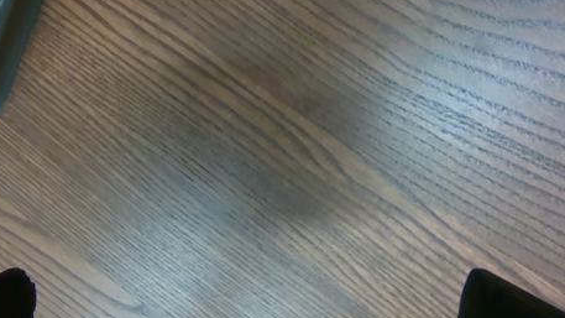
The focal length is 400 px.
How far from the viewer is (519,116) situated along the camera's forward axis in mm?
219

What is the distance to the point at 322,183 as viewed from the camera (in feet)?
0.771

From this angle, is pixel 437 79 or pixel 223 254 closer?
pixel 437 79

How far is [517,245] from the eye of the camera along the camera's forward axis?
233mm

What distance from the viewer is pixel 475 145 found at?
0.223 meters

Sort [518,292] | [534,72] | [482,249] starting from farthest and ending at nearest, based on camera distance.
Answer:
[482,249] → [534,72] → [518,292]

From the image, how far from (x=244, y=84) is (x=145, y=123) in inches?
2.56

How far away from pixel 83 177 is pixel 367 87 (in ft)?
0.598

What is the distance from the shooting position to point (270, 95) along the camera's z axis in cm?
22.6

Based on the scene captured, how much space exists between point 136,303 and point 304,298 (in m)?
0.113

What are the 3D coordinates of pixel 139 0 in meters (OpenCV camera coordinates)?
(-0.082, -0.091, 0.221)

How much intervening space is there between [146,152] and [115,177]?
28 millimetres

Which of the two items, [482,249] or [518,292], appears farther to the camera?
[482,249]

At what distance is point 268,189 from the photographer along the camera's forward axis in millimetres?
238

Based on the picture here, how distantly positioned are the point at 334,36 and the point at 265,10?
40 millimetres

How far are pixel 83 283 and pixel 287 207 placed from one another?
0.499 feet

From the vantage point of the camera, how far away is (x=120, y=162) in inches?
9.53

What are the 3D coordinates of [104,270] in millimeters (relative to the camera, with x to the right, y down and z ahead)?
(-120, 75, 259)

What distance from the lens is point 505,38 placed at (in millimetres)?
211

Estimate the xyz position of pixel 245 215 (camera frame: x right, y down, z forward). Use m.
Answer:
(-0.023, 0.034, 0.243)

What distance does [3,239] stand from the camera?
262mm

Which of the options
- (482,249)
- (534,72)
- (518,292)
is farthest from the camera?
(482,249)
